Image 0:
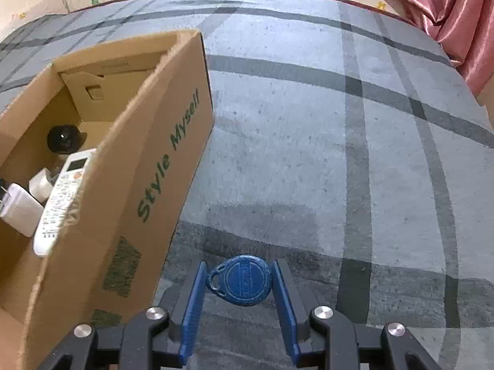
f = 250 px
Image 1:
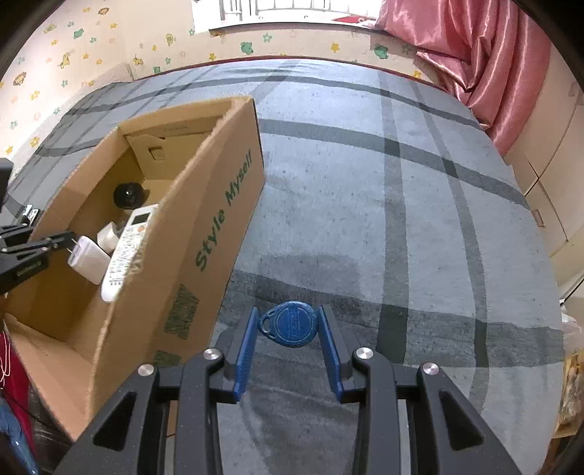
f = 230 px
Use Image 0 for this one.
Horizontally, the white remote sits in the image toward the left.
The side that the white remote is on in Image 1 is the left.
